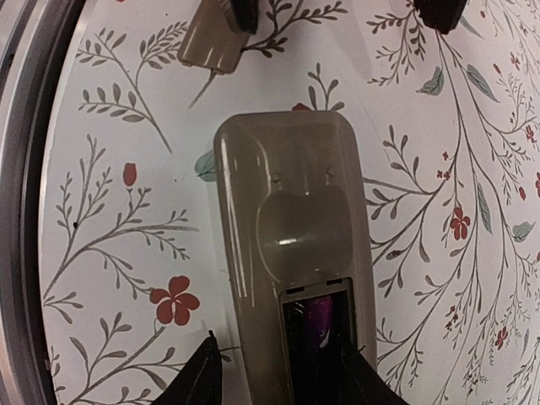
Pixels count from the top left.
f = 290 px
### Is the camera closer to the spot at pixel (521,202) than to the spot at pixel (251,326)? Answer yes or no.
No

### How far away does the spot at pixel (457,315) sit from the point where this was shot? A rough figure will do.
~12 cm

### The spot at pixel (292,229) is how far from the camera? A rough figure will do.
~8 cm

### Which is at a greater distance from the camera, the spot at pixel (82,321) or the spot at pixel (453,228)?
The spot at pixel (453,228)

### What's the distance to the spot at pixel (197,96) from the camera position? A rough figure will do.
~10 cm

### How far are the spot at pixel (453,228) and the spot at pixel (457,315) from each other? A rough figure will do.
~5 cm

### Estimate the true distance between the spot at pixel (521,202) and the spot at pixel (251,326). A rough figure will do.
~17 cm

